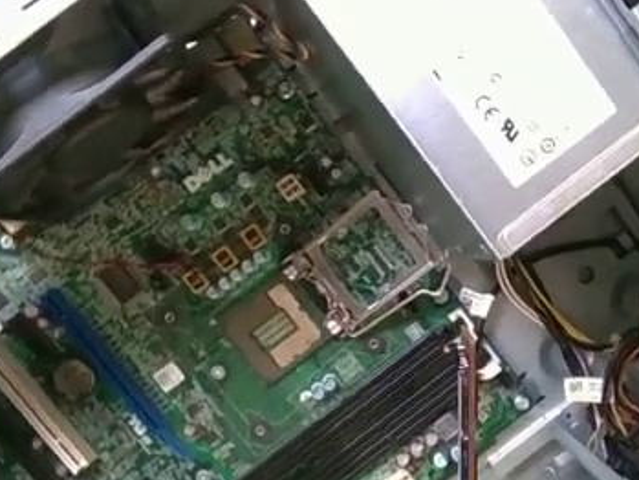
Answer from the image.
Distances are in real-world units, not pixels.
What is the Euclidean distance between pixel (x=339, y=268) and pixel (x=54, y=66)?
17.7cm
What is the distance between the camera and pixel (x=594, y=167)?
23.2cm
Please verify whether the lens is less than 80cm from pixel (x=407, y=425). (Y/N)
Y
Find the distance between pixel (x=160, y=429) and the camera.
37.4cm
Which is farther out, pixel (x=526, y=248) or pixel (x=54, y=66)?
Pixel (x=526, y=248)
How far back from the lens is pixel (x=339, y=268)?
38.0cm
